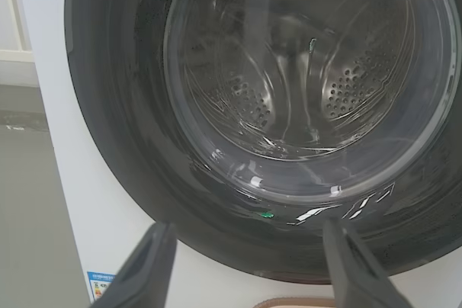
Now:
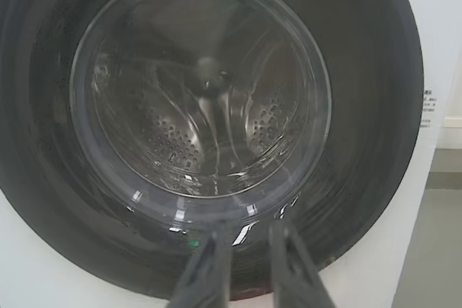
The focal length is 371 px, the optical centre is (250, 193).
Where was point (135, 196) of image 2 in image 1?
[214, 153]
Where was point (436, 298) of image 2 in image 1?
out of view
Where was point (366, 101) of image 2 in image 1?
out of view
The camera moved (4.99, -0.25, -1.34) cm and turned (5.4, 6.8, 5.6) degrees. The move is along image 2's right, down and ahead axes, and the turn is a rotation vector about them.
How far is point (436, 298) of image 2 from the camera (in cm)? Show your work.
Same point in image 1: out of view, so can't triangulate
Depth by eye: about 89.4 cm
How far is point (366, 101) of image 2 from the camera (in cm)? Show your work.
Same point in image 1: out of view, so can't triangulate
Depth by eye: about 42.8 cm
